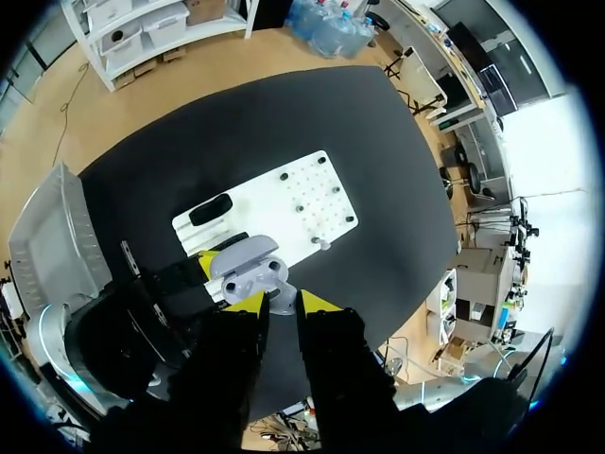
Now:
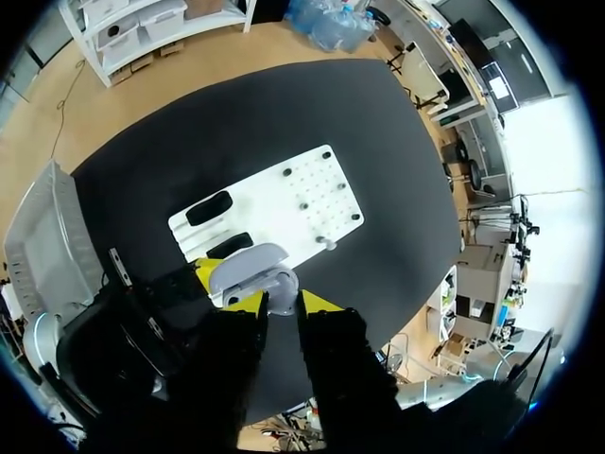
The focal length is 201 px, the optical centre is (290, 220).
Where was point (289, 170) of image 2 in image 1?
[286, 175]
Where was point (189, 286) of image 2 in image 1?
[192, 272]
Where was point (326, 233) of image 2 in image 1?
[321, 234]
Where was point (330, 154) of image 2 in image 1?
[325, 159]
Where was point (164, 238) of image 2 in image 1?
[168, 237]
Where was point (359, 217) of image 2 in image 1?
[353, 219]
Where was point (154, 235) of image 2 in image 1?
[159, 233]
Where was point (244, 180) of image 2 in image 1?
[243, 183]
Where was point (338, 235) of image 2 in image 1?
[333, 237]
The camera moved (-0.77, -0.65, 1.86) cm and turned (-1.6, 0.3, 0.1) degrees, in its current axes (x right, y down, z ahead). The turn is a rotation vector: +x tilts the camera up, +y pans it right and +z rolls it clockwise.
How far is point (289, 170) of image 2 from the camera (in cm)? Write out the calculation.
Match in image 1: (286, 175)
Lens distortion: small
Corrected for the turn = (286, 175) rotated by (1.6, -0.3, -0.1) degrees = (285, 169)
Shift in x = 285 - 289 = -4 px, too small to triangulate
Depth: about 30.0 cm
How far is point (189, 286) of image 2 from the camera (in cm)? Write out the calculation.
Match in image 1: (192, 272)
Lens distortion: too large to triangulate
Depth: about 10.9 cm
